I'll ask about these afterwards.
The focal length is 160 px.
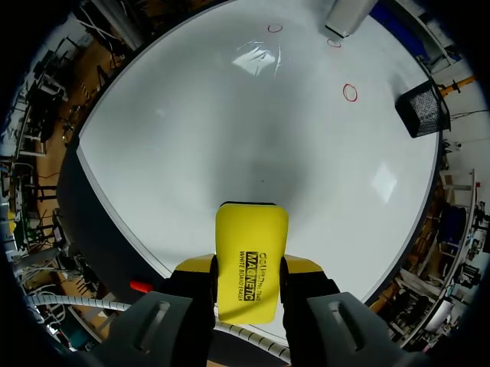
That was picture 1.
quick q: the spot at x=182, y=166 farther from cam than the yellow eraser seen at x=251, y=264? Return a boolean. true
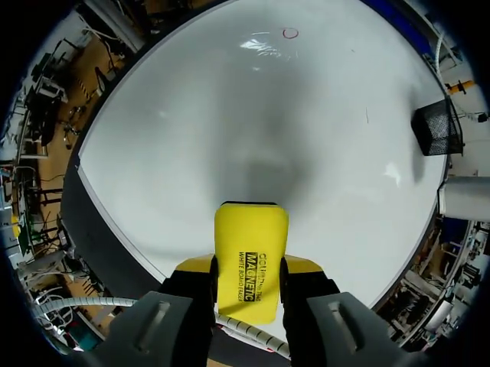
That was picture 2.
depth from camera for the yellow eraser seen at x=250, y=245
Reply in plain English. Roughly 96 millimeters from the viewpoint.
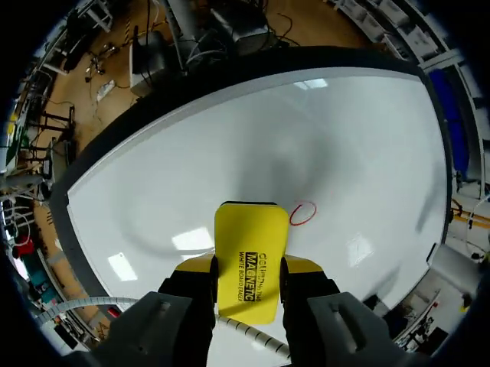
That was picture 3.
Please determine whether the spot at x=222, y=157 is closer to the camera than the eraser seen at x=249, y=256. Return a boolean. false
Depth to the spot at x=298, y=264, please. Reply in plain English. 83 millimeters, roughly.
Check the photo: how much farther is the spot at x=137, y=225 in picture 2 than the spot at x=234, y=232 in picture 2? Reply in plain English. I'd say 68 millimeters.
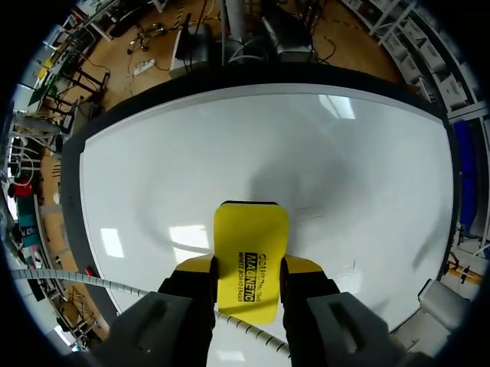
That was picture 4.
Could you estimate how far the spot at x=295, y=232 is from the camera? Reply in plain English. Looks like 171 millimeters.
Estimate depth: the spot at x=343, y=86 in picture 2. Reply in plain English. It's about 152 millimeters away.
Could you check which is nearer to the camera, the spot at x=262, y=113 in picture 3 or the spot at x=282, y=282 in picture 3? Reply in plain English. The spot at x=282, y=282 in picture 3 is closer.
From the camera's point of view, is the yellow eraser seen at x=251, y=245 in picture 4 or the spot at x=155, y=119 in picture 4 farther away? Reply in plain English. Looks like the spot at x=155, y=119 in picture 4.
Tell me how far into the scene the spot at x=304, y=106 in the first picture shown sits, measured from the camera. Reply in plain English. Maybe 167 millimeters.
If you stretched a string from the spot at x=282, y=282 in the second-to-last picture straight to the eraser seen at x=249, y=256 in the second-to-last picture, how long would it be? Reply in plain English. It comes to 27 millimeters.
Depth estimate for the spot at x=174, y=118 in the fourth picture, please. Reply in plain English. Depth: 173 millimeters.
